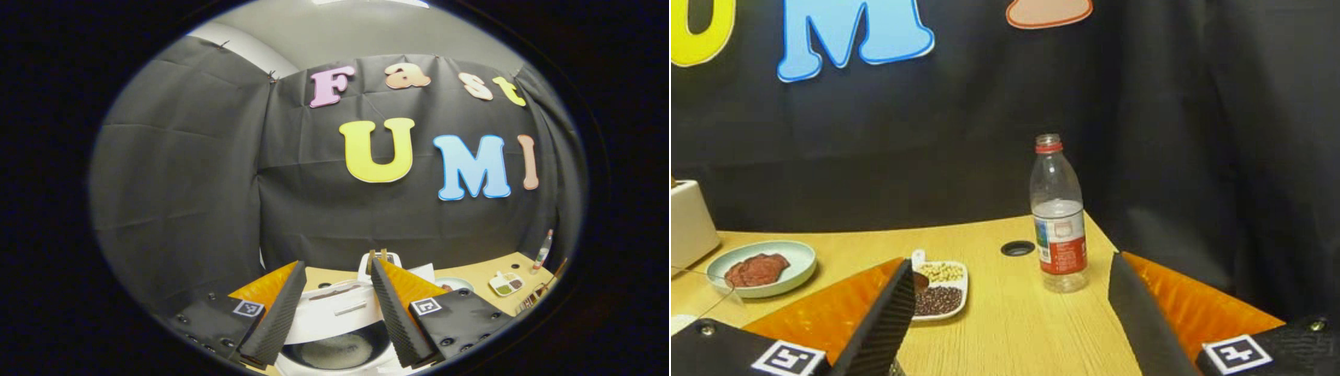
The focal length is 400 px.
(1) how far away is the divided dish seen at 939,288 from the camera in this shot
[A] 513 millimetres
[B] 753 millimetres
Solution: A
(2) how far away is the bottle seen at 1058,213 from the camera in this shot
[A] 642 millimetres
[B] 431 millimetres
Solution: B
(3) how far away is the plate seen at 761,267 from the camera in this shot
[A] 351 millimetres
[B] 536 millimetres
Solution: B
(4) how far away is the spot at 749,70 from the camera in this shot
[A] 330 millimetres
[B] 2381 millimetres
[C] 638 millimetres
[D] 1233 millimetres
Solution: C
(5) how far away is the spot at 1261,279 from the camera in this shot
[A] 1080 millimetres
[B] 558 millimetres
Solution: B
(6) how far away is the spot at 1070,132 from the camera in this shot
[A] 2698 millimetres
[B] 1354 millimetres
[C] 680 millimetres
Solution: C
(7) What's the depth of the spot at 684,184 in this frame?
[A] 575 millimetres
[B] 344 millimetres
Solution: A
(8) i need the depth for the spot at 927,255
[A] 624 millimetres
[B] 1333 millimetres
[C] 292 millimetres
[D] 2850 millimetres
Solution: A
